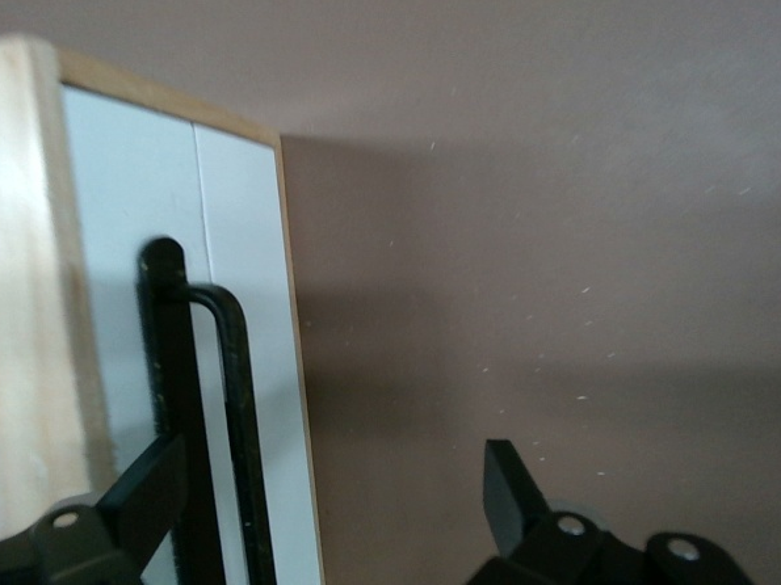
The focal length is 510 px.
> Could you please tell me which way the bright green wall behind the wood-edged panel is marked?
The wall is actually brownish-grey rather than bright green, and it has small pale specks scattered across it.
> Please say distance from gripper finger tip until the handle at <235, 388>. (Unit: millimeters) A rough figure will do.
The handle at <235, 388> is 64 millimetres away.
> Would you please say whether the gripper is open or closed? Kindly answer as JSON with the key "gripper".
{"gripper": "open"}
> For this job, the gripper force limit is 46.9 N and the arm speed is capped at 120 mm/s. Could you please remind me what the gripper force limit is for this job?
The gripper force limit for this job is 46.9 N.
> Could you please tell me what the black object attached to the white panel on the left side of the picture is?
A black door handle
